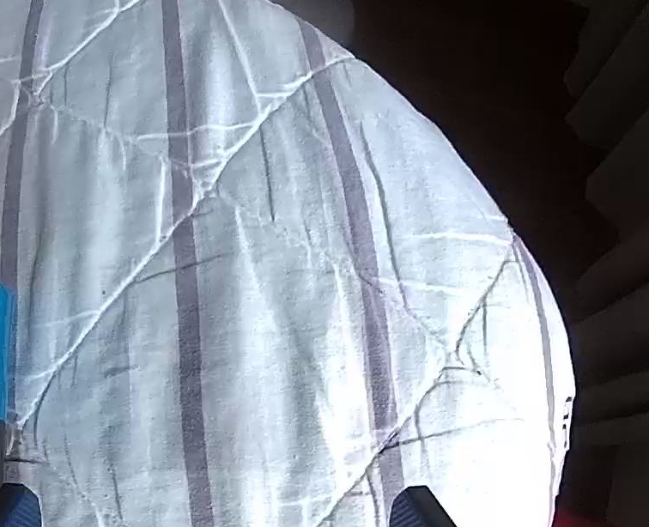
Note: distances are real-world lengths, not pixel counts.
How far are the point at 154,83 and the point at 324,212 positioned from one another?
0.089 meters

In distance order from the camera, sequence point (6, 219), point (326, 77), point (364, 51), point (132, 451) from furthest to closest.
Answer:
point (364, 51)
point (326, 77)
point (6, 219)
point (132, 451)

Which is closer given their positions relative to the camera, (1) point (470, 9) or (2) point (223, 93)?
(2) point (223, 93)

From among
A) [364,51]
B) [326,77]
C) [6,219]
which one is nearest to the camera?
[6,219]

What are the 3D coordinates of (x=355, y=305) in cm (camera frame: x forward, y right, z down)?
(17.1, 1.0, 1.3)

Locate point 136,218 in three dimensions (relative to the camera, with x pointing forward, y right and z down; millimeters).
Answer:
(178, -65, -17)

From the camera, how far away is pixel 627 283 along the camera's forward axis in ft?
2.376

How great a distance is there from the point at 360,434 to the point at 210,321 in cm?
5.9

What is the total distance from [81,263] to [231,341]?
61 millimetres

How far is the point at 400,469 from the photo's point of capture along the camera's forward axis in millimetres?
153

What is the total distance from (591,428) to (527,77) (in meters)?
0.726

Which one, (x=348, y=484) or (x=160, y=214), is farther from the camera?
(x=160, y=214)

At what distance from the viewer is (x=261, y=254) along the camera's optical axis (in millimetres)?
175

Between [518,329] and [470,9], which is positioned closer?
[518,329]

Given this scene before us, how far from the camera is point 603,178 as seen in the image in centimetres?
90.7

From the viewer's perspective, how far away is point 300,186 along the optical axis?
0.185 m

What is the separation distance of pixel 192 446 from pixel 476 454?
91 millimetres

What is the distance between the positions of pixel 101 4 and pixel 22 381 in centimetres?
18.0

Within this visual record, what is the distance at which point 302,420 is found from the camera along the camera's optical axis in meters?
0.156

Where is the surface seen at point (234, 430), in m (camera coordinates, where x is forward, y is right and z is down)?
(0.154, -0.027, 0.051)

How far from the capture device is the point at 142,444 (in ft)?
0.496

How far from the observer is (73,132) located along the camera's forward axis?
190 millimetres

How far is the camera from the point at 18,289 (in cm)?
16.7
